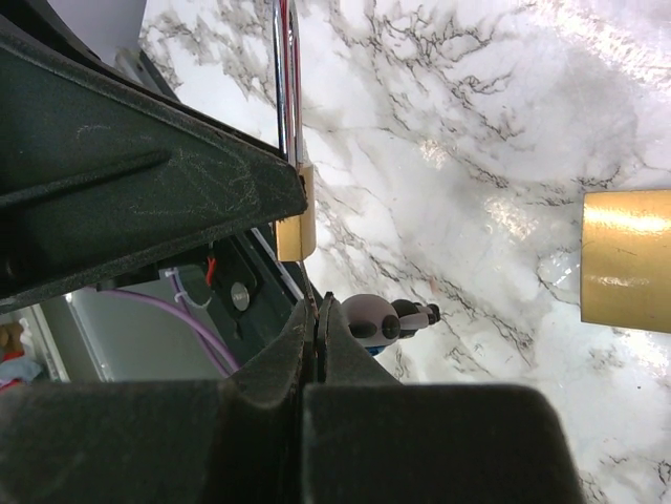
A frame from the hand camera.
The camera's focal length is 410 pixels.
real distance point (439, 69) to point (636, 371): 20 cm
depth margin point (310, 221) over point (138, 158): 2 cm
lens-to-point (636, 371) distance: 21 cm
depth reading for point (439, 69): 25 cm
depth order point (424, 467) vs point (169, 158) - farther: point (169, 158)
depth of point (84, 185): 10 cm
